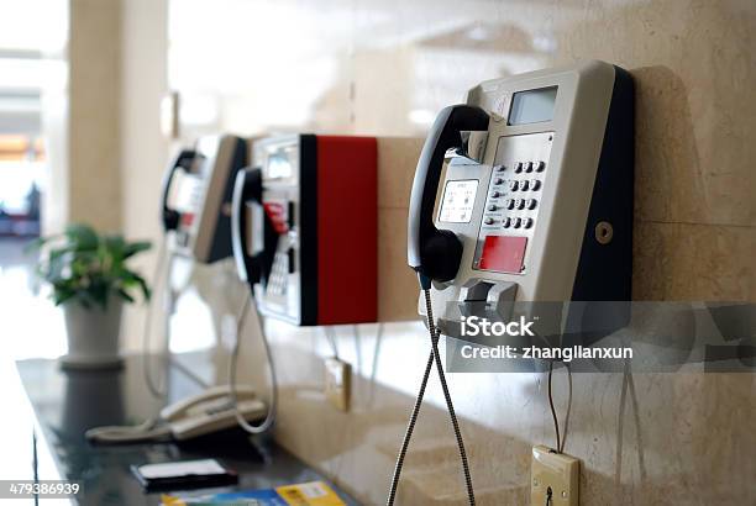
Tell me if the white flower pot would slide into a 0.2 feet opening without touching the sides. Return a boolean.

False

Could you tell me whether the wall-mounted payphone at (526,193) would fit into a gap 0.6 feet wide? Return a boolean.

False

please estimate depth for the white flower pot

10.9 feet.

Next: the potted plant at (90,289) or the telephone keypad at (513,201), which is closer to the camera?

The telephone keypad.

